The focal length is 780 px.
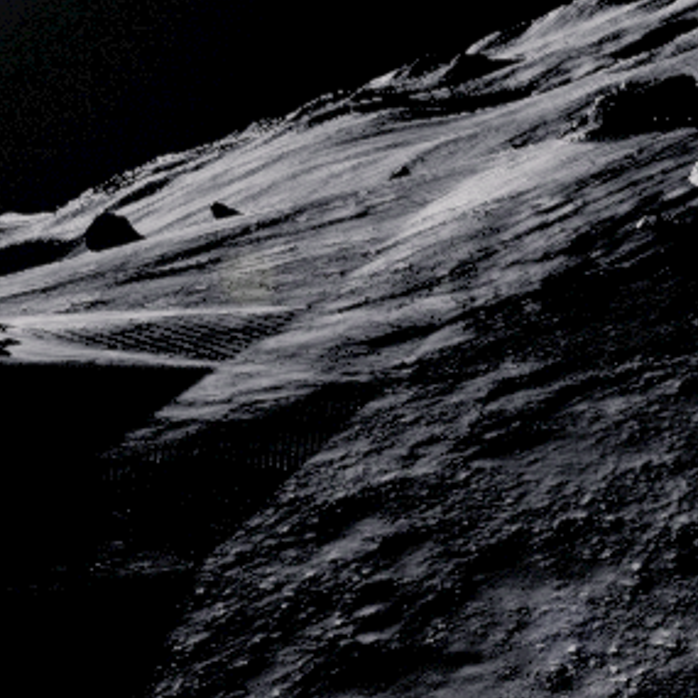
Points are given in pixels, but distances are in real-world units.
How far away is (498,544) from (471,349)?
20.0 feet

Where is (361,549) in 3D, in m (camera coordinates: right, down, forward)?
(0.15, 2.33, 8.80)

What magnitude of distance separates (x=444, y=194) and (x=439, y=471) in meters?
17.3

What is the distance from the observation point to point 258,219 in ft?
109

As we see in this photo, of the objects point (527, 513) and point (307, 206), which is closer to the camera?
point (527, 513)

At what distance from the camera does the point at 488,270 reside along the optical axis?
17702 millimetres

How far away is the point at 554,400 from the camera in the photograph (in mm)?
11312

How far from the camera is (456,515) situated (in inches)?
355

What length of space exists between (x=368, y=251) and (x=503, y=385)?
10.6 metres

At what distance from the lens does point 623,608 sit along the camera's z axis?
23.1ft

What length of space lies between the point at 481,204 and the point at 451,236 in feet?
7.05

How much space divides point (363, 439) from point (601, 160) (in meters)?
13.2

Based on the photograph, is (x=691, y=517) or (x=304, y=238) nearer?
(x=691, y=517)

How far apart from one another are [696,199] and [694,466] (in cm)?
950

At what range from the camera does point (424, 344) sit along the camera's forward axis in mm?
14960

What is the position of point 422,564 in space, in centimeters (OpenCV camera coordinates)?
(81, 237, 830)

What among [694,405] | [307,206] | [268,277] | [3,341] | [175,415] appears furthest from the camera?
[307,206]

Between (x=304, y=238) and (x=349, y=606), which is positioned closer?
(x=349, y=606)

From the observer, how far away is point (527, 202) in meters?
20.6

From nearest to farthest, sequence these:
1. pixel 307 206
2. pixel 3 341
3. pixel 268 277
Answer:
pixel 3 341
pixel 268 277
pixel 307 206

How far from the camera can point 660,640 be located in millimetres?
6570

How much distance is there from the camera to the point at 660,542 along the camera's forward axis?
780 centimetres

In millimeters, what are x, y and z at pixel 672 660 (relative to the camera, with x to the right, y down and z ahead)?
(2770, 2664, 6329)
